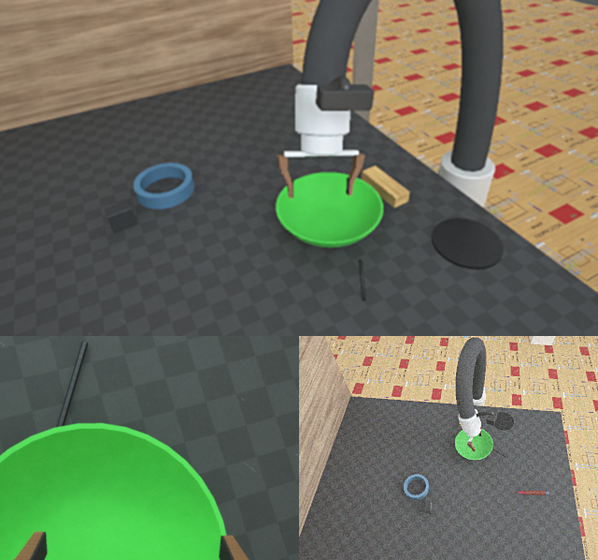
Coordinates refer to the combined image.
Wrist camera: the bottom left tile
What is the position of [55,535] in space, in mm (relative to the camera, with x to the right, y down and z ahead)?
(-63, 58, 211)

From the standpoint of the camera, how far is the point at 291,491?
9.74 inches

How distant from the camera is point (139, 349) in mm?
236

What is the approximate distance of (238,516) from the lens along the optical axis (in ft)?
0.782

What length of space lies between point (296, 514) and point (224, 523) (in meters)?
0.056

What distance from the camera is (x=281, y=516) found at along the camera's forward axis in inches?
9.61

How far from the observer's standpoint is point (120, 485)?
21.9 centimetres

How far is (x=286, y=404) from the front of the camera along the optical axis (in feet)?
0.829

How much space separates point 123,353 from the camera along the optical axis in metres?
0.233

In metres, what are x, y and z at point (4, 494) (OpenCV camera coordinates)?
(-0.088, 0.028, 0.189)

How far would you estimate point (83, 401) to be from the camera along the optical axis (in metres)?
0.225

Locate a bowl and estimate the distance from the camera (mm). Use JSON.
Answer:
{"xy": [95, 524], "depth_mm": 216}
